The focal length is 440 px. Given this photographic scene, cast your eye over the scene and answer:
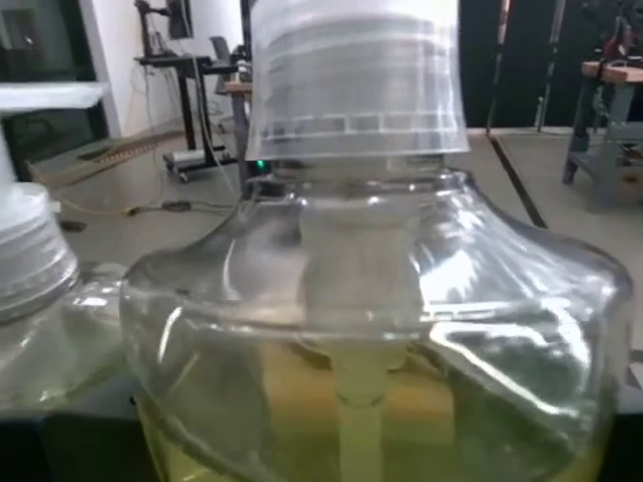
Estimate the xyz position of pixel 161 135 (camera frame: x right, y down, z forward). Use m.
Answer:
(-1.761, -1.155, 4.683)

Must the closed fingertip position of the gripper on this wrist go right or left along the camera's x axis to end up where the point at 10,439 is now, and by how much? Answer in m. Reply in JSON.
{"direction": "left", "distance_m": 0.030}

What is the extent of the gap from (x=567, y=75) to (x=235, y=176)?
3.213 m

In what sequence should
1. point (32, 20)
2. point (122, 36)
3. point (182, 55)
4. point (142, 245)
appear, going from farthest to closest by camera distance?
1. point (122, 36)
2. point (32, 20)
3. point (182, 55)
4. point (142, 245)

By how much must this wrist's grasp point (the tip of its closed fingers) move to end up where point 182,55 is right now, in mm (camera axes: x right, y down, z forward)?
(-1059, -1426, 3126)

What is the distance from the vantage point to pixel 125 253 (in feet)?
7.939

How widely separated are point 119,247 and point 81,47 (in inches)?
124.96

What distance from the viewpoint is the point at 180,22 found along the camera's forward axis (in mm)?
3237

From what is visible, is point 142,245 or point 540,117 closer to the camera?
point 142,245

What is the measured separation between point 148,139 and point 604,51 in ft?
13.719

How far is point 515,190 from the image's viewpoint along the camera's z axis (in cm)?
307.9

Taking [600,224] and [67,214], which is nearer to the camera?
[600,224]

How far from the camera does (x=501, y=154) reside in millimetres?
3939

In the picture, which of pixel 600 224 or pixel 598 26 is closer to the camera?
pixel 600 224

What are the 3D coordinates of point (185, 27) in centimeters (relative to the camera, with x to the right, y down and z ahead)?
(-103.8, -162.9, 324.6)

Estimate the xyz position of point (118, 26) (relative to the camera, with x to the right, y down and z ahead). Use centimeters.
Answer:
(-210.8, -223.1, 437.4)

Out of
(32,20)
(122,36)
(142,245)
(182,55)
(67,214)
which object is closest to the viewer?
(142,245)

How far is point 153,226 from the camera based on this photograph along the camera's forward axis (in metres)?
2.738

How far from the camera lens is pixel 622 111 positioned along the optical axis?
8.652ft

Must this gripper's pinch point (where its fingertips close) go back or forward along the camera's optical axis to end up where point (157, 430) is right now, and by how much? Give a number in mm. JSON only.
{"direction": "back", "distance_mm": 54}

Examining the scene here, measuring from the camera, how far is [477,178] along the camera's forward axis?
3.310 m

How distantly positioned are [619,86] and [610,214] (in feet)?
2.458

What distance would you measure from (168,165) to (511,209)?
2672mm

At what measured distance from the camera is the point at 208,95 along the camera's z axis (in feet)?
11.382

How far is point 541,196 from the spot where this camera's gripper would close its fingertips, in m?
3.255

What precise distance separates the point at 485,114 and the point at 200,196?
2.992 metres

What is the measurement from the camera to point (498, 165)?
3.602 m
